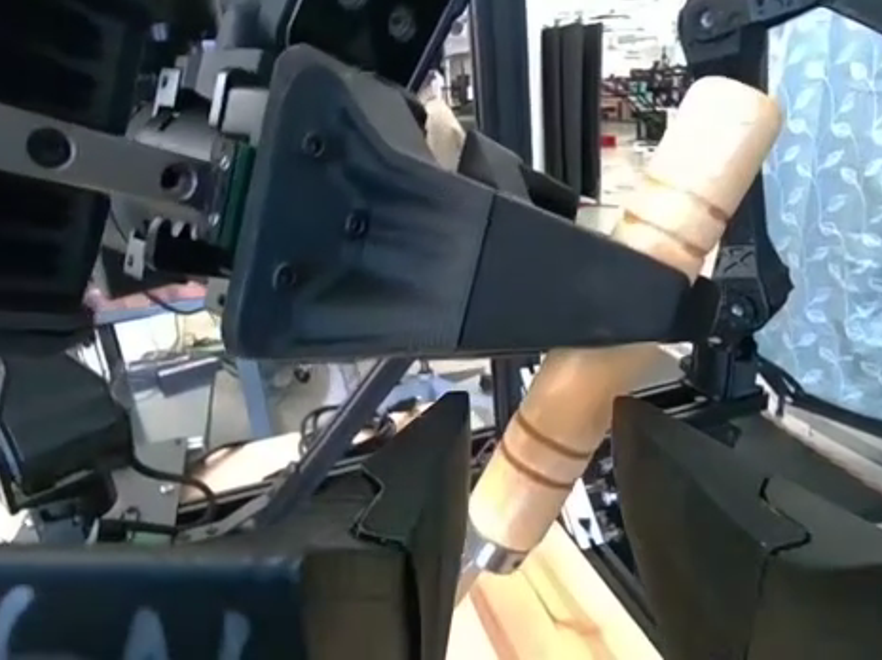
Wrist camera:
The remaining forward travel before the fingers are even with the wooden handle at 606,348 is 8 mm.
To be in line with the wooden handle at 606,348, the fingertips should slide 12 mm to the right.
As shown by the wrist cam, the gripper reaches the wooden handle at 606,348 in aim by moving up.
